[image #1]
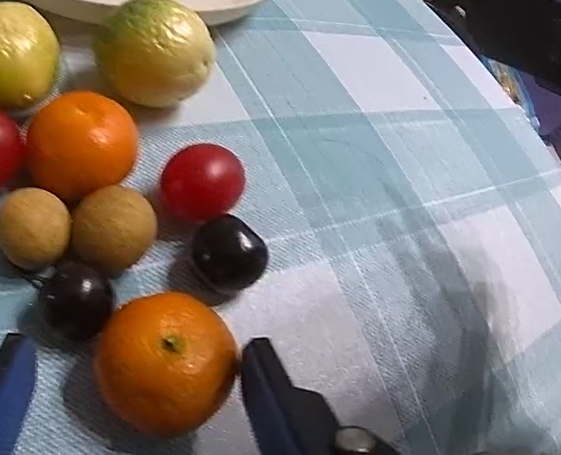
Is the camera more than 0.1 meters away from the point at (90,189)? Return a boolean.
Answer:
True
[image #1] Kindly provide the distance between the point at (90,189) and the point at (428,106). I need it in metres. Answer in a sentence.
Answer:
The point at (90,189) and the point at (428,106) sit about 0.232 meters from each other.
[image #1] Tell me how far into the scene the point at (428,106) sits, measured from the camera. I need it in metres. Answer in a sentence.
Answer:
Seen from the camera, the point at (428,106) lies at a depth of 0.299 meters.
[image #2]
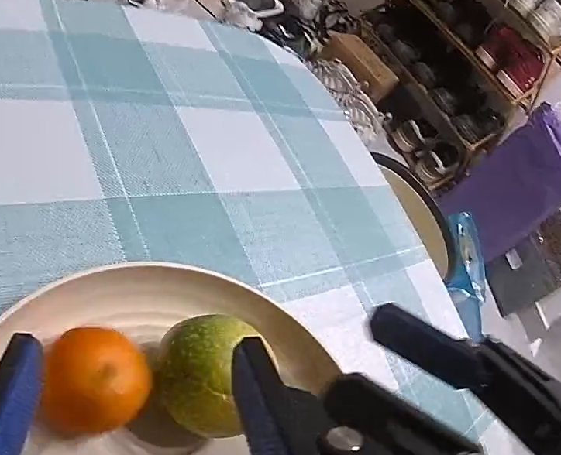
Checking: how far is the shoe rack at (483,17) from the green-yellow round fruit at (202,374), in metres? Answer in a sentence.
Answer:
The real-world distance between the shoe rack at (483,17) and the green-yellow round fruit at (202,374) is approximately 1.637 meters.
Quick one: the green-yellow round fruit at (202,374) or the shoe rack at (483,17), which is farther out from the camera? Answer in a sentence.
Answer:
Comparing the green-yellow round fruit at (202,374) and the shoe rack at (483,17), the more distant object is the shoe rack.
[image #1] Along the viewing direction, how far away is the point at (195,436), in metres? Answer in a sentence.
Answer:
The range from the camera to the point at (195,436) is 0.137 meters.
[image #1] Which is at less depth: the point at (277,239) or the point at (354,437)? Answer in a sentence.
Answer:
Of the point at (277,239) and the point at (354,437), nearest the camera position is the point at (354,437).
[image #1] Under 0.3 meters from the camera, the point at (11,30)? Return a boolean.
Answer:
True
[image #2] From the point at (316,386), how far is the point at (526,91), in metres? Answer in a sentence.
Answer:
The direct distance between the point at (316,386) and the point at (526,91) works out to 1.455 meters.
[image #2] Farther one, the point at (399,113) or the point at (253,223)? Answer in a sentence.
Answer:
Comparing how far the point at (399,113) and the point at (253,223) are from the camera, the farther is the point at (399,113).
